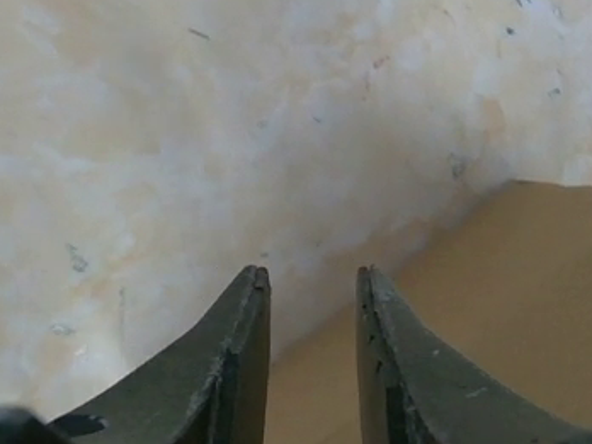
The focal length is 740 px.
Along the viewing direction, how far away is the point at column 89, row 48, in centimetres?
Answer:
25.3
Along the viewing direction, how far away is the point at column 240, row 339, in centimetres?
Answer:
10.9
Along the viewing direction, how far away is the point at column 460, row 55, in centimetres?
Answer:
29.9
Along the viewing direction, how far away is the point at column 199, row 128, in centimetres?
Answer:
26.8
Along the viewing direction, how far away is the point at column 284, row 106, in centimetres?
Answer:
27.8
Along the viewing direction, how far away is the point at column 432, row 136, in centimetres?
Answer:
29.8
